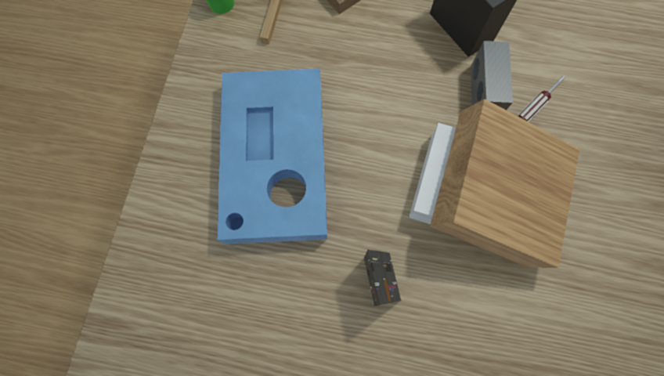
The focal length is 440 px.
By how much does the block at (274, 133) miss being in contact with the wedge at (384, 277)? 5 cm.
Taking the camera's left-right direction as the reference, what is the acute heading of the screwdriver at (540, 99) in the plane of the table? 45 degrees.
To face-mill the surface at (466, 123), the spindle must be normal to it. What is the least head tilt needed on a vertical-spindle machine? 69 degrees.
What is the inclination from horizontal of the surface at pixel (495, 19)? 90 degrees.
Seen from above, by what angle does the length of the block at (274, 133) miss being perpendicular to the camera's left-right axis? 1 degree.
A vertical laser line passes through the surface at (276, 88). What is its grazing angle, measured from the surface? 90 degrees.
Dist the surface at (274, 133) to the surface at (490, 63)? 27 cm.
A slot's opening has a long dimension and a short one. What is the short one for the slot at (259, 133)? 3 cm.
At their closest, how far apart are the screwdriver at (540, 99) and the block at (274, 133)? 24 cm.
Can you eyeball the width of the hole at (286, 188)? 5 cm.
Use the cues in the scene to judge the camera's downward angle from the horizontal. 74 degrees.
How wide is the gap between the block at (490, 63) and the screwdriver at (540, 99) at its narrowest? 2 cm.
